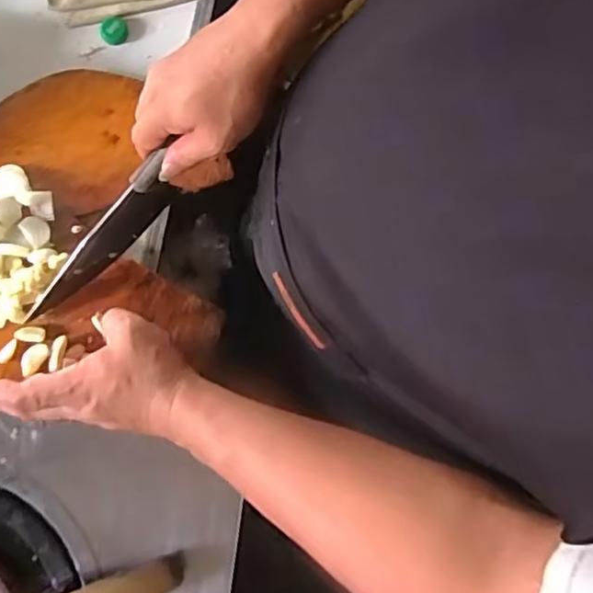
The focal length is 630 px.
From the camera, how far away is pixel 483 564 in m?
0.370

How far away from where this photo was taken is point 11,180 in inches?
21.78

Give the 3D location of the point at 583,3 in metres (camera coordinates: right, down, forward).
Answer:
(0.099, -0.103, 0.219)

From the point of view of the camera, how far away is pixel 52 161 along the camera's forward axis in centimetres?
57.8

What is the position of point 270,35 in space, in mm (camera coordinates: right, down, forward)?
(-17, -179, 407)

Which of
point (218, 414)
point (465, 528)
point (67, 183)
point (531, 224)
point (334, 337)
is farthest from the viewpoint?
point (67, 183)

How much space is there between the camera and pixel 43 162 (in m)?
0.575

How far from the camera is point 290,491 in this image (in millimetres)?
444

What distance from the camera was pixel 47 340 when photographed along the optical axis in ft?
1.862

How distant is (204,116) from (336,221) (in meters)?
0.144

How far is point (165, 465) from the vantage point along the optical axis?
0.636 metres

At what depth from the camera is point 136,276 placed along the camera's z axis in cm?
58.8

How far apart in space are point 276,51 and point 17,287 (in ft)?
1.048

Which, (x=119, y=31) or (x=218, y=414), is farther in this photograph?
(x=119, y=31)

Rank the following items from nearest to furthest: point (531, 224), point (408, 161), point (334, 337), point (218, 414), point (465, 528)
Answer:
1. point (531, 224)
2. point (408, 161)
3. point (465, 528)
4. point (334, 337)
5. point (218, 414)

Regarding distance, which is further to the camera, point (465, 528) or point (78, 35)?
point (78, 35)

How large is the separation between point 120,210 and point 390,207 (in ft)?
0.925

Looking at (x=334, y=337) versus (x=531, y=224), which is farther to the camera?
(x=334, y=337)

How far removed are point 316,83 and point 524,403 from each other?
20.8 cm

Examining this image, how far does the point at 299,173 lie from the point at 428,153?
0.359 feet

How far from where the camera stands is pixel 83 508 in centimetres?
62.0

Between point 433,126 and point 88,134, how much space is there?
411 mm

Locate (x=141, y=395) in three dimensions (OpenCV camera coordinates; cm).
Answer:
(-12.1, 7.2, 49.5)
